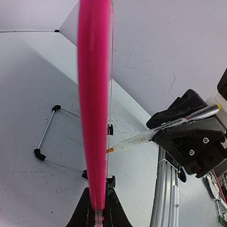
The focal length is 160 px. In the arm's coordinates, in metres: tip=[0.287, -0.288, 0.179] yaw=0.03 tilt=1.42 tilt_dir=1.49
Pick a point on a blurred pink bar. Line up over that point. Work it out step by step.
Blurred pink bar: at (93, 104)
Going straight down, the gripper lands at: (30, 225)
Gap right in the picture: about -0.045 m, ignoring height (the point only appears right of the landing spot because of the viewpoint)
Gap up in the picture: about -0.014 m, ignoring height (the point only appears above the landing spot because of the viewpoint)
Picture right, in the arm's axes = (cos(yaw), sin(yaw)) = (cos(0.03), sin(0.03)) = (1.000, 0.030)
Picture up, in the arm's axes = (-sin(yaw), cos(yaw)) = (-0.030, 1.000)
Move = gap right * picture right + gap up * picture up = -0.045 * (1.000, 0.030) + (-0.014) * (-0.030, 1.000) = (-0.045, -0.015) m
Target = tip + move = (0.287, -0.288) + (-0.045, -0.015) = (0.242, -0.303) m
Length of the move = sqrt((-0.045)^2 + (-0.015)^2) = 0.047 m
Lined up to begin with (within 0.02 m)? 0.047 >= 0.02, so no
